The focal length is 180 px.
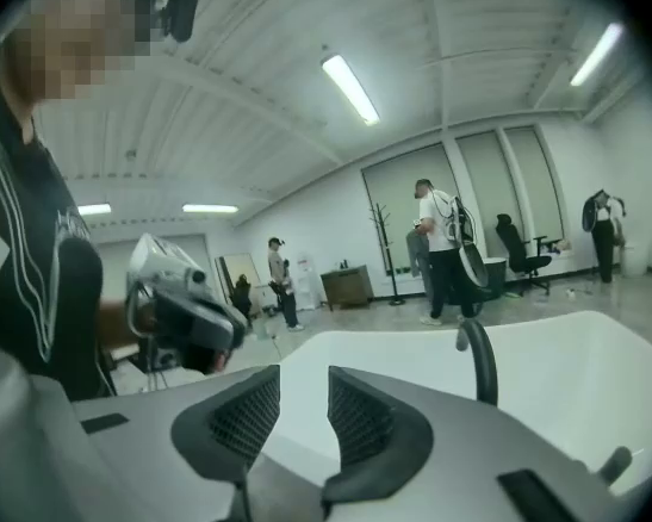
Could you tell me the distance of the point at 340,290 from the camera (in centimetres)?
318.7

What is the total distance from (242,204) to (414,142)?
3699mm

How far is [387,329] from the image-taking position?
2.017 meters

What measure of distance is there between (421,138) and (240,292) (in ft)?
14.279

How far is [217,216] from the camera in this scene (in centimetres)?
408.6

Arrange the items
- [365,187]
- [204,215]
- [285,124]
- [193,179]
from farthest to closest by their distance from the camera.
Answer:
[204,215]
[365,187]
[193,179]
[285,124]

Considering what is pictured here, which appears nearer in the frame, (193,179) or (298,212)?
(193,179)

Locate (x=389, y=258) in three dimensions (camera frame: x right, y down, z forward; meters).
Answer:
(1.094, -0.060, 3.074)

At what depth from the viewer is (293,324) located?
271.5 cm

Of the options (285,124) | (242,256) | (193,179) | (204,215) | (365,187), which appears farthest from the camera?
(242,256)

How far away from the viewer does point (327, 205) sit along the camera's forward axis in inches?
136.28

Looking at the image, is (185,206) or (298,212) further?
(298,212)

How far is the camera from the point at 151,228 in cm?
293.1

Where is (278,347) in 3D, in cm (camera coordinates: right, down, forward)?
(-63.5, 116.9, 221.0)

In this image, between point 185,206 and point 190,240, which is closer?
point 185,206

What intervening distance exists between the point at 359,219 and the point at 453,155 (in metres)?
1.877

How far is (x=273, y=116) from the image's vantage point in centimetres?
156.1

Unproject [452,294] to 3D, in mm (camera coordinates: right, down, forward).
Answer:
(1678, 415, 2128)

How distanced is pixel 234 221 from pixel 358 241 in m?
3.487

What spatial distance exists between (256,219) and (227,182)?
5.237 ft

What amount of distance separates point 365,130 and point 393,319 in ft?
8.975

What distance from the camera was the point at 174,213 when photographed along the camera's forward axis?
3050mm

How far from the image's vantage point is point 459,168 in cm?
233.0
